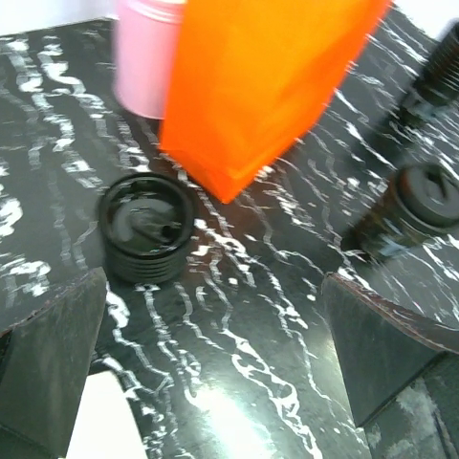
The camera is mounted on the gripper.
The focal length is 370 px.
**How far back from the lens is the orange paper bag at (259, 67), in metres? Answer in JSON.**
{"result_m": 0.294}

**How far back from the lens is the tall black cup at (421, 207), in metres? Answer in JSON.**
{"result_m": 0.364}

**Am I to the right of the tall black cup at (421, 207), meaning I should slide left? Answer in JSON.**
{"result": false}

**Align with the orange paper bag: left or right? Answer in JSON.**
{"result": "right"}

